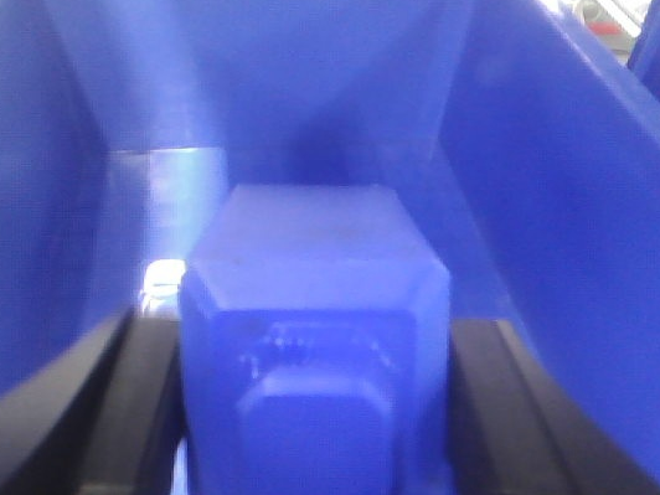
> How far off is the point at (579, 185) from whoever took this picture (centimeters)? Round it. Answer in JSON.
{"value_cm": 35}
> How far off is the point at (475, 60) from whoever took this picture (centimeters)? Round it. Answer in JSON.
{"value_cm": 46}
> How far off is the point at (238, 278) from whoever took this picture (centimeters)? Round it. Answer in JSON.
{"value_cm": 10}
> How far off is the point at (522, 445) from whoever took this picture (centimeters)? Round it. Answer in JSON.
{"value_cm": 8}
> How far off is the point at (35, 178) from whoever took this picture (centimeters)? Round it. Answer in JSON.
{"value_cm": 37}
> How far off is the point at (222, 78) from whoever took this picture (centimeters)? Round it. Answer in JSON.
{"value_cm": 47}
